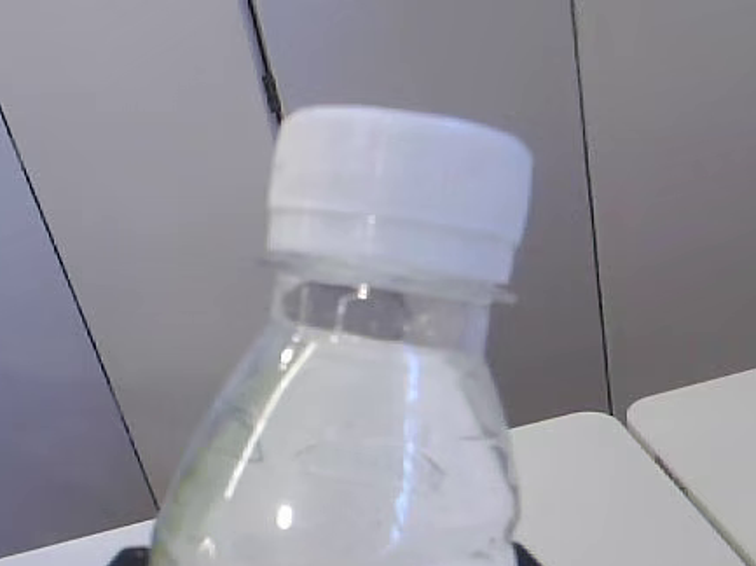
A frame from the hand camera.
the white cap at column 402, row 191 grasp width - 0.7 inches
the white cap at column 402, row 191 size along longest axis - 1.2 inches
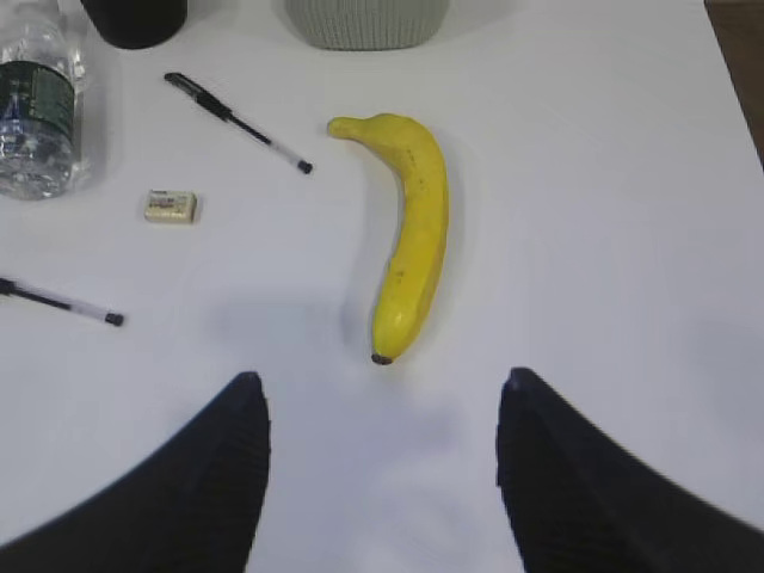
the small eraser at column 165, row 205 grasp width - 0.9 inches
the small eraser at column 165, row 205 size along longest axis - 1.4 inches
